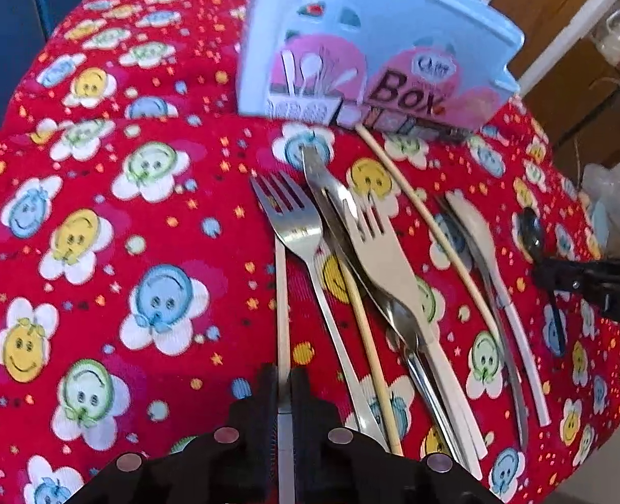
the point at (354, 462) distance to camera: 0.07 m
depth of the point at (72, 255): 0.12 m
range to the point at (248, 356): 0.12 m
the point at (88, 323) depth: 0.11 m
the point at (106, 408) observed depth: 0.10 m
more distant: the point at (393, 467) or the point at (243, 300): The point at (243, 300)
